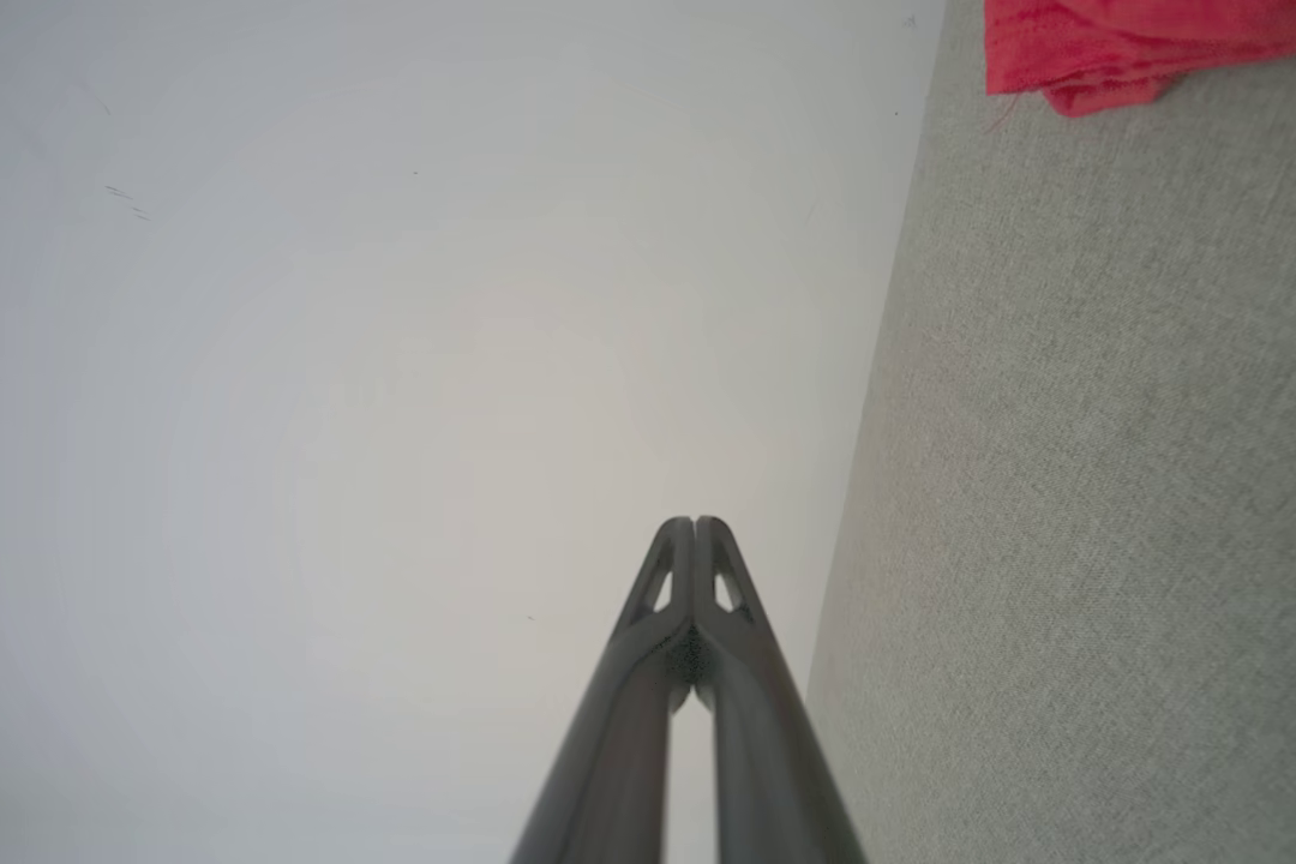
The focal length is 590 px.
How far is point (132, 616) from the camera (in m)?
0.617
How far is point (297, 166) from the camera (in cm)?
46.4
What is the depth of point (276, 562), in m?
0.609
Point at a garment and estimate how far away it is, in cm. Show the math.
Location: (1098, 52)
Opposite edges: (987, 58), (1276, 58)
Size in pixels = 1276 - 987 = 289 px
Physical size ≈ 6.9 cm
Depth = focal length × physical size / size in pixels = 590 × 6.9 / 289 = 14.1 cm
